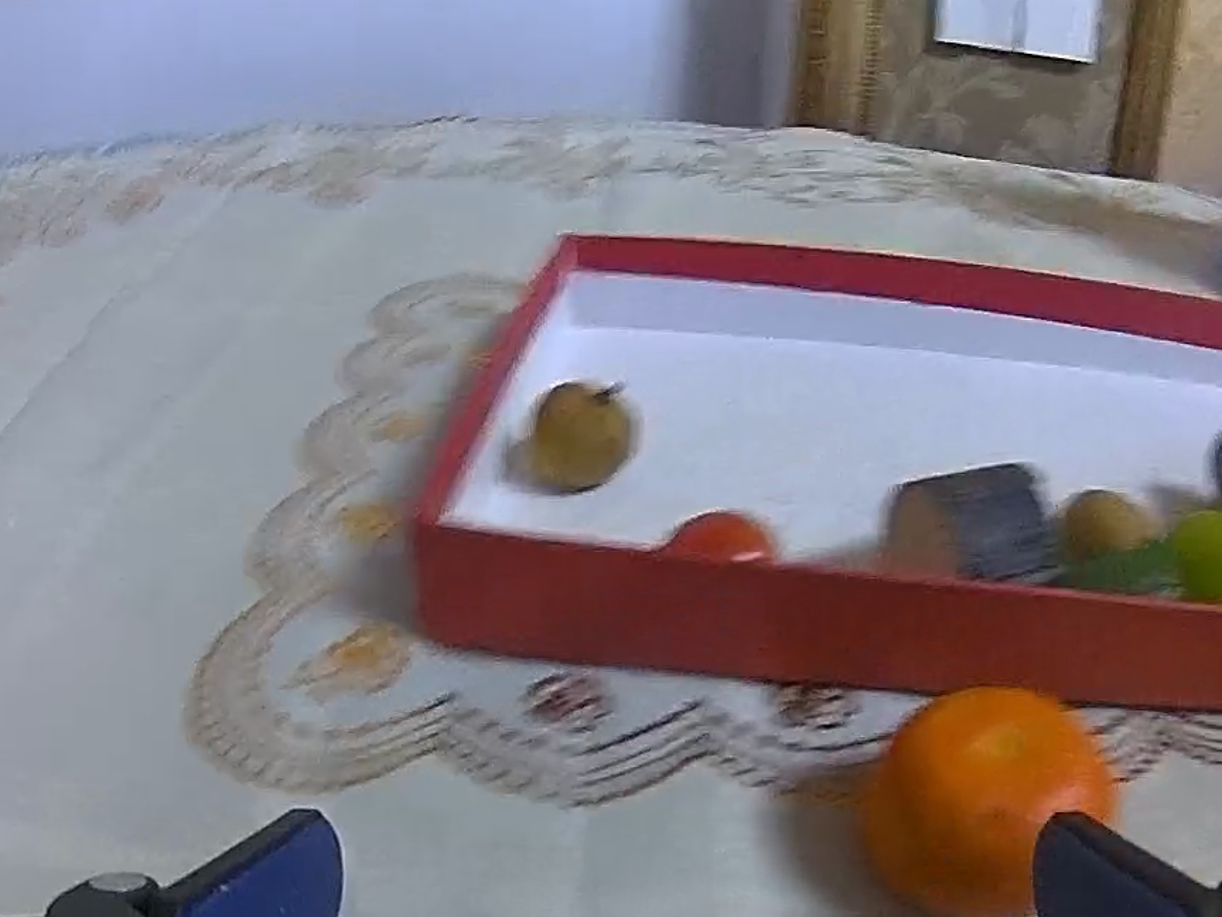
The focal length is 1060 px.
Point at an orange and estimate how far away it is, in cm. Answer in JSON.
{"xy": [958, 803], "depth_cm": 16.2}
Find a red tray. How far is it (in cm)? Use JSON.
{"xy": [792, 387], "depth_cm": 33.2}
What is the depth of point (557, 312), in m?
0.339
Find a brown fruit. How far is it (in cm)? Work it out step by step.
Position in the image: (580, 432)
Edge pixels: (574, 491), (588, 384)
Span in the image = √((588 − 574)² + (491 − 384)²) = 108 px
Physical span ≈ 2.8 cm
Distance from the camera = focal length × physical span / span in the image = 1060 × 2.8 / 108 = 27.5 cm
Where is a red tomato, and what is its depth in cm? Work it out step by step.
Position in the image: (722, 541)
Edge pixels: (671, 536), (772, 536)
Span in the image = 772 − 671 = 101 px
Physical span ≈ 2.2 cm
Distance from the camera = focal length × physical span / span in the image = 1060 × 2.2 / 101 = 23.1 cm
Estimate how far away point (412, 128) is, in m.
0.624
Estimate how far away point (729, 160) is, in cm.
57.7
